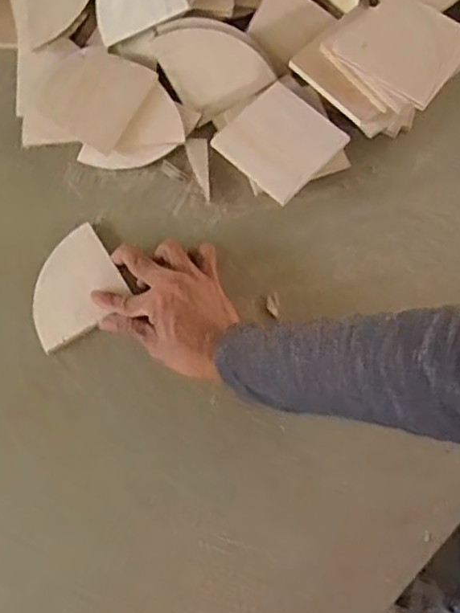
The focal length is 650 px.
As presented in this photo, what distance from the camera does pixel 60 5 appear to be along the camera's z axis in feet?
2.146

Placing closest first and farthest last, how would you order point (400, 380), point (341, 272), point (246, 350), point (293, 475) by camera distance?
point (400, 380) < point (246, 350) < point (293, 475) < point (341, 272)

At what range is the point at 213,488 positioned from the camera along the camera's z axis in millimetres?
589

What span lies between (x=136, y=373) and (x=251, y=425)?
0.383ft

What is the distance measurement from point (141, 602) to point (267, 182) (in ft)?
1.312

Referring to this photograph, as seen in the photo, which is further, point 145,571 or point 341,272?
point 341,272

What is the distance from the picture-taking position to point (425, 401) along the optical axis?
0.413 metres

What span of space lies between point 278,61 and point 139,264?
26.7cm

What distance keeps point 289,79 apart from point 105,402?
384 millimetres

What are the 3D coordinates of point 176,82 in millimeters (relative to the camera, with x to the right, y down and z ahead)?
(-55, -232, 663)

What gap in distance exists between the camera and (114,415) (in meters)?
0.599

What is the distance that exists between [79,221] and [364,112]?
12.16 inches

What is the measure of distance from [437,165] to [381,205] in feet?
0.239

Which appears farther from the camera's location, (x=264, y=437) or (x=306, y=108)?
(x=306, y=108)

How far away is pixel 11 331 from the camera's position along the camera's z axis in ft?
2.063

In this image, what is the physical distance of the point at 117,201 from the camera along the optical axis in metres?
0.663

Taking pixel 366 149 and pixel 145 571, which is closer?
pixel 145 571

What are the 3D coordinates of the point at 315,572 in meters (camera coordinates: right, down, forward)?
(0.074, 0.229, 0.563)

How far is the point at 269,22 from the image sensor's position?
26.33 inches

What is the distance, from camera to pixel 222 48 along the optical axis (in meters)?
0.655

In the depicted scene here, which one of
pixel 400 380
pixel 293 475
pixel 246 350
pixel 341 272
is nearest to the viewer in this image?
pixel 400 380

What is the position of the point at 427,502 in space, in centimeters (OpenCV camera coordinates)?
(17.2, 17.1, 56.9)

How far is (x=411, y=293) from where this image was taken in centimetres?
64.8
